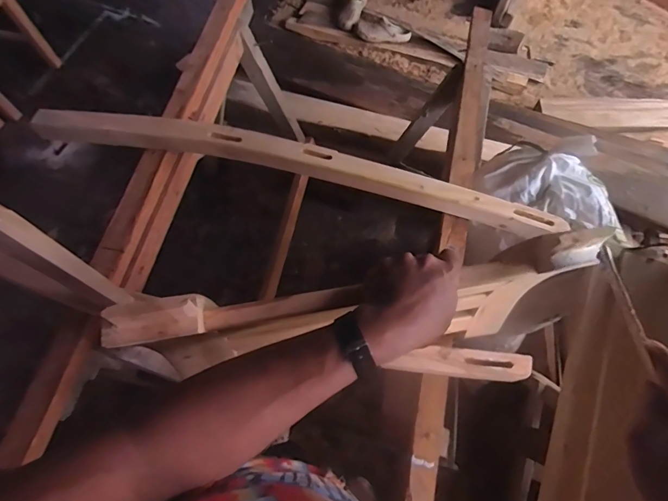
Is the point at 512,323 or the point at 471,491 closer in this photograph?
the point at 512,323

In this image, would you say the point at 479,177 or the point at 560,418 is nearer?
the point at 560,418

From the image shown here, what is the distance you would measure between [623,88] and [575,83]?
0.748 feet

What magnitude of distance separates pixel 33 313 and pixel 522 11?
2814 mm

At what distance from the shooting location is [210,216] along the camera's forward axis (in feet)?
5.659

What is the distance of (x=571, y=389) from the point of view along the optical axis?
680mm

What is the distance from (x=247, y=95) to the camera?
1539 mm

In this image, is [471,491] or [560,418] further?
[471,491]

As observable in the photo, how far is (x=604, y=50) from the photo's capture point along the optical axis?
213.2cm

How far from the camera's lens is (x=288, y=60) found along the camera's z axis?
1673 mm

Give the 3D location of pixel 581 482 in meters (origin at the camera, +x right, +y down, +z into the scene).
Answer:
(0.379, 0.355, 0.607)

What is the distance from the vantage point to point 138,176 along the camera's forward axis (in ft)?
2.781

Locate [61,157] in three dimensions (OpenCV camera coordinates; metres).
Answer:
(-1.348, -0.461, 1.961)

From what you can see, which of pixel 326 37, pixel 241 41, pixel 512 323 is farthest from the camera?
pixel 326 37

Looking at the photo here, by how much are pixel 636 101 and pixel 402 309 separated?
2197 millimetres

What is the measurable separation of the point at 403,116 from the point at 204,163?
882mm

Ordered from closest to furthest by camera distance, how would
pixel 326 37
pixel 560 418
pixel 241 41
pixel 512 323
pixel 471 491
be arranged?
pixel 560 418, pixel 512 323, pixel 241 41, pixel 471 491, pixel 326 37

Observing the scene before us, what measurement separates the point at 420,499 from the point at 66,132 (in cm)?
96.6

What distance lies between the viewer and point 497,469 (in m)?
1.259

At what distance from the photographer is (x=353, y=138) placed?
1.518m

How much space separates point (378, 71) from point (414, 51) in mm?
417

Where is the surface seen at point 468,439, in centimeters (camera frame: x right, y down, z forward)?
(46.9, 65.9, 138.2)

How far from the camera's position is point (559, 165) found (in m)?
0.948
